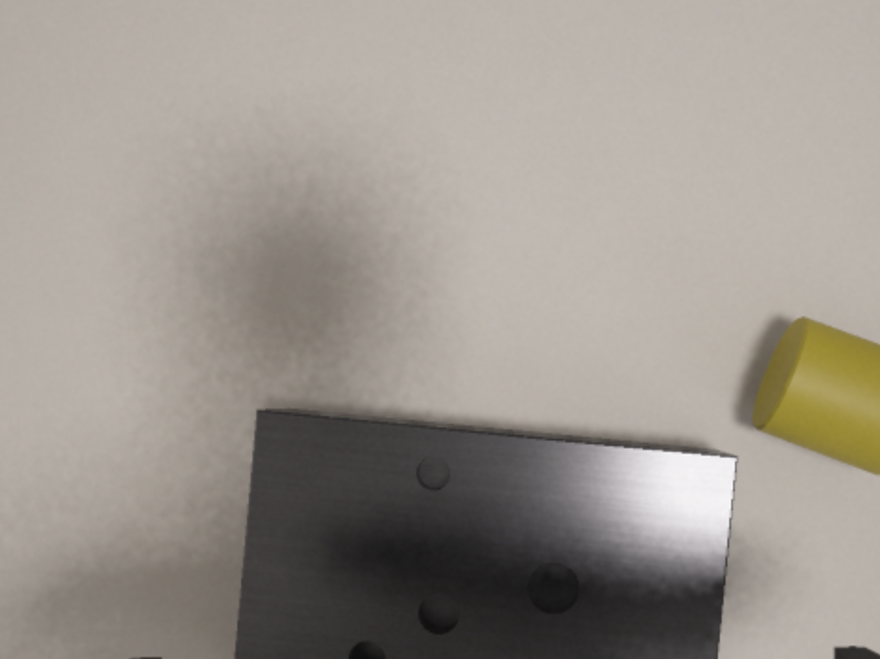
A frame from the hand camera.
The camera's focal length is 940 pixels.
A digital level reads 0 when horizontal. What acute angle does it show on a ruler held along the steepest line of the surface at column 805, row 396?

11°.

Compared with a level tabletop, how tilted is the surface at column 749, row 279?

0°.

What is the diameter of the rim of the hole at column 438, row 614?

0.3 inches.

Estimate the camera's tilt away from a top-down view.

8°.

